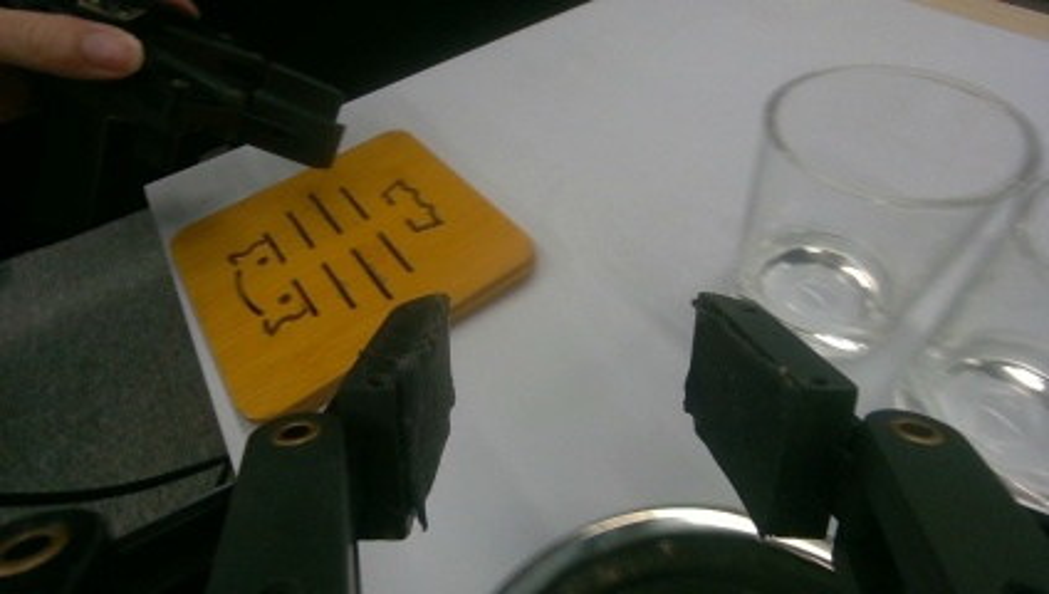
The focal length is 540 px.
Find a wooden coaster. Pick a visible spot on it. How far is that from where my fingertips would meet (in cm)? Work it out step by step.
Where the fingertips would meet: pixel (567, 329), depth ≈ 11.2 cm
Wooden coaster: pixel (372, 231), depth ≈ 26.8 cm
Ahead = object depth − fingertip depth = 26.8 − 11.2 = 15.6 cm
Right of the fingertips ≈ -8.5 cm
Down from the fingertips ≈ -4.0 cm
Distance = √(ahead² + right² + down²) = √(15.6² + (-8.5)² + (-4.0)²) = 18.2 cm
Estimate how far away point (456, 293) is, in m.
0.236
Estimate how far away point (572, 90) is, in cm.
34.4
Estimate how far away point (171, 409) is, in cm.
98.8
